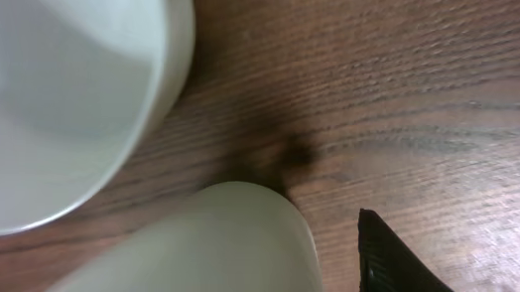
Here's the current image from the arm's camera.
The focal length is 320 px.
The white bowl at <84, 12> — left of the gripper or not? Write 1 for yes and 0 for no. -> 1
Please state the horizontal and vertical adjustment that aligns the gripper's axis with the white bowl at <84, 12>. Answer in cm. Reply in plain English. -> It's 7.7 cm left and 5.5 cm up.
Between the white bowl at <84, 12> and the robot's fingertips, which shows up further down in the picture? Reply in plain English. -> In the picture, the robot's fingertips appear further down.
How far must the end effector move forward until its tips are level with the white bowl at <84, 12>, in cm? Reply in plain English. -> The white bowl at <84, 12> is 5.3 cm ahead.
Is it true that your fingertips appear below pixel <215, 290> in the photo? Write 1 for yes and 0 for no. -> 0.
